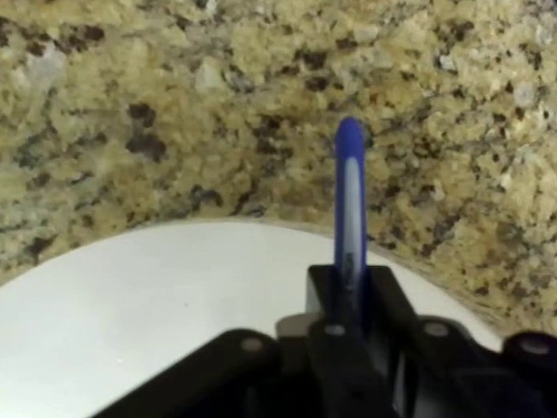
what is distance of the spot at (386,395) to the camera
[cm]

That's 9.8 cm.

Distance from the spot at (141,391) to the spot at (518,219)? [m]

That's roughly 0.207 m.

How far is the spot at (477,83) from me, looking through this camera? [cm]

Around 26.3 cm.

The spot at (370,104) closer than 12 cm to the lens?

no

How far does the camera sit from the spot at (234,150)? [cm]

I'd say 21.7 cm.

